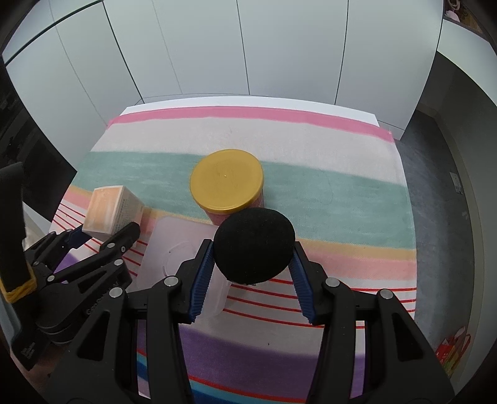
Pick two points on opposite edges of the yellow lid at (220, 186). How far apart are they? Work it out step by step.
Real size ~ 5.5 cm
Opposite edges: (193, 197), (262, 169)
Size in pixels = sqrt((262 - 193)**2 + (197 - 169)**2) = 74 px
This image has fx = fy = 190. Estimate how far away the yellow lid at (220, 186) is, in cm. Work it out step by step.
Distance = focal length * real size / size in pixels = 190 * 5.5 / 74 = 14.1 cm
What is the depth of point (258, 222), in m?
0.116
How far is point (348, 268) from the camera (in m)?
0.151
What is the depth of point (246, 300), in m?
0.147
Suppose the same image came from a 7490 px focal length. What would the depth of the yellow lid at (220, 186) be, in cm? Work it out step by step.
Distance = focal length * real size / size in pixels = 7490 * 5.5 / 74 = 556.7 cm
